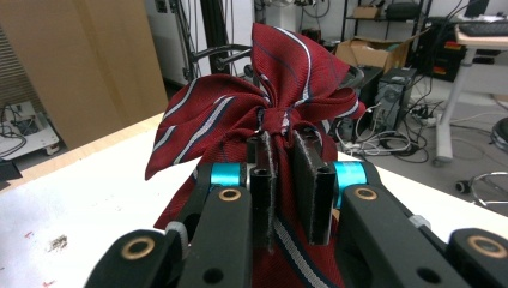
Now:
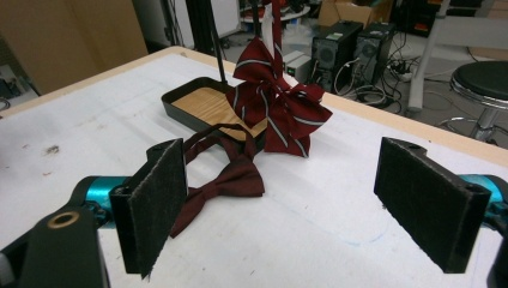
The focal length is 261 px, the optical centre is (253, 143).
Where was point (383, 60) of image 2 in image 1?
[405, 105]
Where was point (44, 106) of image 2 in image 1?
[58, 173]
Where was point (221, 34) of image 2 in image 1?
[237, 74]
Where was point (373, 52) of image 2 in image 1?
[395, 97]
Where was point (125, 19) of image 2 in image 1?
[146, 61]
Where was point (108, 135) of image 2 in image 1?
[127, 222]
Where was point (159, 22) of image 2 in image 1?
[178, 61]
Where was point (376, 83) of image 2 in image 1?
[399, 128]
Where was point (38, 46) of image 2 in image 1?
[61, 86]
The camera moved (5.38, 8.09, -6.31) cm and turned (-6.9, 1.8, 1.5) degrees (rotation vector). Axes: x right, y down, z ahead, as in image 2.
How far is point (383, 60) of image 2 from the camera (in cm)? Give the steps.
Match in image 1: (405, 105)
Lens distortion: small
Corrected for the turn = (405, 105) rotated by (6.9, -1.8, -1.5) degrees = (397, 69)
Disparity in x = 397 − 383 = 14 px
Pixels from centre = 397 − 253 = 144 px
Depth = (focal length × move right − pixels from centre × move ahead) ÷ disparity = (261 × 5.38 − 144 × (-6.31)) ÷ 14 = (1404.18 − (-908.64)) ÷ 14 = 2312.82 ÷ 14 = 165.2 cm
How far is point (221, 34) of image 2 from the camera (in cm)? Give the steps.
Match in image 1: (237, 74)
Lens distortion: small
Corrected for the turn = (237, 74) rotated by (6.9, -1.8, -1.5) degrees = (226, 39)
Disparity in x = 226 − 221 = 5 px, too small to triangulate
Estimated depth ≈ 247.3 cm
